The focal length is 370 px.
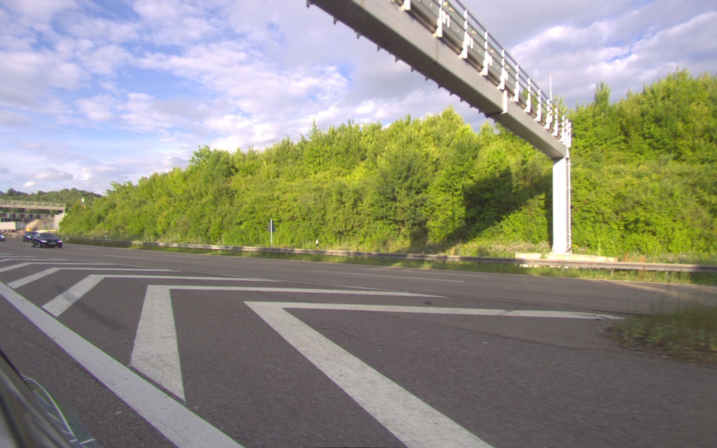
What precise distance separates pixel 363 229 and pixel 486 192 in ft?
32.4

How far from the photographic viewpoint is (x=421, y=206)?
2815 cm

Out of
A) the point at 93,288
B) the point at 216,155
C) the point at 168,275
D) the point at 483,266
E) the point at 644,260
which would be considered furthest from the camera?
the point at 216,155

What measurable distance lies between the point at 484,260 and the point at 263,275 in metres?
12.1

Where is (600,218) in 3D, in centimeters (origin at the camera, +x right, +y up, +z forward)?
(1493, 25, 2244)

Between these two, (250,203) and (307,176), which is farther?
(307,176)

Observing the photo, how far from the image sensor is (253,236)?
35451 mm

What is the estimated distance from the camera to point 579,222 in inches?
880

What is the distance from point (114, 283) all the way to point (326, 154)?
1460 inches

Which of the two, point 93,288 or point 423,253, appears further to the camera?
point 423,253

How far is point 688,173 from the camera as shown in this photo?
2175 centimetres

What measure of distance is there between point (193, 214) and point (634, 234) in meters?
40.5

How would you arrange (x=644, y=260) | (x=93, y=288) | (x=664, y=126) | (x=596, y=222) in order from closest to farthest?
(x=93, y=288) < (x=644, y=260) < (x=596, y=222) < (x=664, y=126)

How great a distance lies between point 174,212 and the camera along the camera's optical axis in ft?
158

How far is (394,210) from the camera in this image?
1107 inches

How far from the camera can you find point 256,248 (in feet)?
108

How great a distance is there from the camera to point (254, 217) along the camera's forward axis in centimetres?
3600

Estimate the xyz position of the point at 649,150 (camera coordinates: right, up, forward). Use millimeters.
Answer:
(23381, 5555, 29407)

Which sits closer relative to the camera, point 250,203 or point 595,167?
point 595,167

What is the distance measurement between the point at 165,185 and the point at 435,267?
58.7 m

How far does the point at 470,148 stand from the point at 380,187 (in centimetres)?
744

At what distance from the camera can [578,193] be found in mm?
23395

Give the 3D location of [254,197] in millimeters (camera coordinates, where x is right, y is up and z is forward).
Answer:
(-9781, 2426, 37072)
